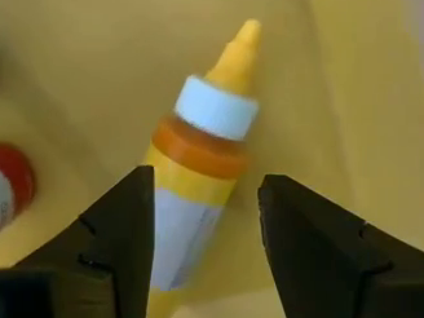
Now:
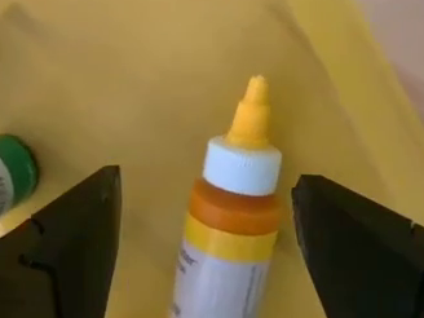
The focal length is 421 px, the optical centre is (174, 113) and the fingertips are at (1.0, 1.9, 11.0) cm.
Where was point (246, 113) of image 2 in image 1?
[234, 54]
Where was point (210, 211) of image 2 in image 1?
[176, 145]
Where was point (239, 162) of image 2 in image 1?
[216, 103]
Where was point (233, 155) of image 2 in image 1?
[211, 95]
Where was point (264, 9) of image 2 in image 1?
out of view
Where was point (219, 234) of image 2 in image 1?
[180, 170]
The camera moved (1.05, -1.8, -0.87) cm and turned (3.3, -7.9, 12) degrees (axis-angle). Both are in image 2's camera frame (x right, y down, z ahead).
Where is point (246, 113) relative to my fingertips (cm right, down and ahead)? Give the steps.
Same point in image 1: (234, 54)
Lens distortion: small
Corrected for the turn = (234, 54) rotated by (-3.3, 7.9, -12) degrees = (282, 60)
Disparity in y = 60 − 113 = -53 px
Pixels from centre = 60 − 113 = -53 px
Depth = (focal length × move down − pixels from centre × move ahead) / disparity = (421 × (-1.8) − (-53) × (-0.87)) / (-53) = (-757.8 − 46.11) / (-53) = -803.91 / (-53) = 15.2 cm
Right of the camera = (x − centre x) × depth / focal length = (246 − 174) × 15.2 / 421 = 2.6 cm
Down from the camera = (y − centre y) × depth / focal length = (113 − 113) × 15.2 / 421 = 0.0 cm
Offset = (right, down, depth) − fingertips = (2.6, 0.0, 15.2) − (1.0, 1.9, 11.0) = (1.6, -1.9, 4.2) cm
Between the fingers? no
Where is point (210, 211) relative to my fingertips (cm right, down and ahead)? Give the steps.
Same point in image 1: (176, 145)
Lens distortion: small
Corrected for the turn = (176, 145) rotated by (-3.3, 7.9, -12) degrees = (244, 163)
Disparity in y = 163 − 211 = -48 px
Pixels from centre = 163 − 113 = 50 px
Depth = (focal length × move down − pixels from centre × move ahead) / disparity = (421 × (-1.8) − 50 × (-0.87)) / (-48) = (-757.8 − (-43.5)) / (-48) = -714.3 / (-48) = 14.9 cm
Right of the camera = (x − centre x) × depth / focal length = (210 − 174) × 14.9 / 421 = 1.3 cm
Down from the camera = (y − centre y) × depth / focal length = (211 − 113) × 14.9 / 421 = 3.5 cm
Offset = (right, down, depth) − fingertips = (1.3, 3.5, 14.9) − (1.0, 1.9, 11.0) = (0.3, 1.6, 3.9) cm
Between the fingers? no
